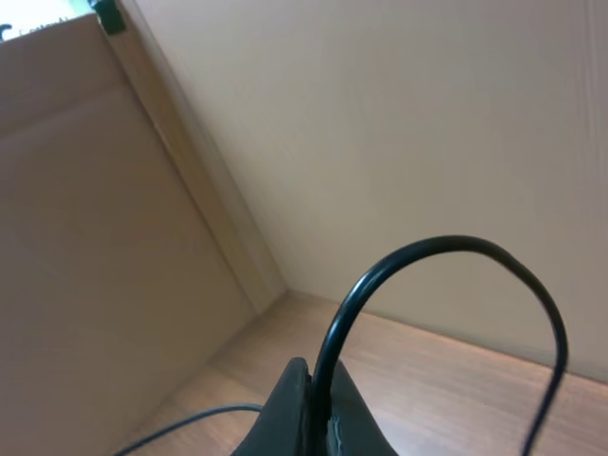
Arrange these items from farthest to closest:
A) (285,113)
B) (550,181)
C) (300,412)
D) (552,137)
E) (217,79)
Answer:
(217,79)
(285,113)
(550,181)
(552,137)
(300,412)

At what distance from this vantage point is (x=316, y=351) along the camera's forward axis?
0.846 m

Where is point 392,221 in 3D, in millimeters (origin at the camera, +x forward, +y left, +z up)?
(659, -142, 11)

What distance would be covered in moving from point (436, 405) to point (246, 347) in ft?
1.535

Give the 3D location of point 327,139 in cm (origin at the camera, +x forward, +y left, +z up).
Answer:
(64.8, -3.8, 13.9)

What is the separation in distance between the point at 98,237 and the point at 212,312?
30.6 cm

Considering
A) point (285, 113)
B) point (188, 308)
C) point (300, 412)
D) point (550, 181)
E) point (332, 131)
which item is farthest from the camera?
point (188, 308)

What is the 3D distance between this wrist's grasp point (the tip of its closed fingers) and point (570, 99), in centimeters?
41.7

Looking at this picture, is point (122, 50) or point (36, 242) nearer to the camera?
point (36, 242)

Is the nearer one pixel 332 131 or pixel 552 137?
pixel 552 137

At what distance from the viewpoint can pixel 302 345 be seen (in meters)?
0.880

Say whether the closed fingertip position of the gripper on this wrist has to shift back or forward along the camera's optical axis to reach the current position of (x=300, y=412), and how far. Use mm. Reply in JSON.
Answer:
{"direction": "back", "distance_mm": 27}

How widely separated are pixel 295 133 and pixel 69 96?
0.395 metres

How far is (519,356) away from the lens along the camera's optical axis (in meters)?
0.640

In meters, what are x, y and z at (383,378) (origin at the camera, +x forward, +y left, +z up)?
(0.718, -0.140, -0.264)

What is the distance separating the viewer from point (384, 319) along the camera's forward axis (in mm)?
843

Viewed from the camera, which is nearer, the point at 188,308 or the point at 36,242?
the point at 36,242

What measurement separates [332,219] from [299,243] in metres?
0.159

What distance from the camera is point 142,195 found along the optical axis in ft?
2.701

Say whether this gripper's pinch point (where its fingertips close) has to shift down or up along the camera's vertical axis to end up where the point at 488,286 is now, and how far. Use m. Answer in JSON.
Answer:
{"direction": "down", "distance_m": 0.054}

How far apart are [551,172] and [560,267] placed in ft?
0.446

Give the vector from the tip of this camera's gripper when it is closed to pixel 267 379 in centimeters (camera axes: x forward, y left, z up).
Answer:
(73.9, 7.5, -27.2)

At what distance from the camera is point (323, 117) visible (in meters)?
0.624

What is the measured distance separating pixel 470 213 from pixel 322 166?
25.7 cm

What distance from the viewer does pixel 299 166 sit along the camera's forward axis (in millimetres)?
737

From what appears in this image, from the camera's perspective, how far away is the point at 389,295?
0.798 m

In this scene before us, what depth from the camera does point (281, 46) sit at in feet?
1.954
